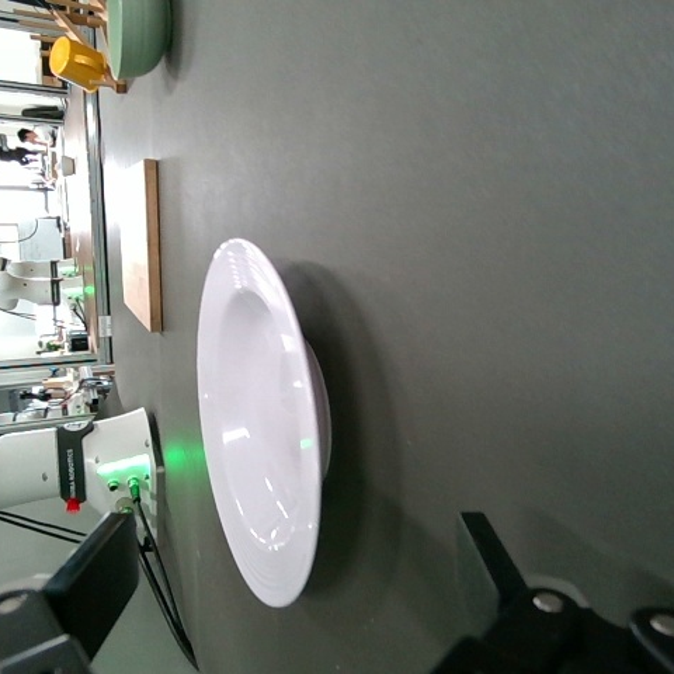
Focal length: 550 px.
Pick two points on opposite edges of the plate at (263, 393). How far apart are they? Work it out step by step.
Real size ≈ 19.5 cm
Edges: (245, 240), (285, 603)
Size in pixels = √((285 − 245)² + (603 − 240)²) = 365 px
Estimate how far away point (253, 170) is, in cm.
39.2
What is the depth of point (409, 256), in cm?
23.1
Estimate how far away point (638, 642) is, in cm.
9.3
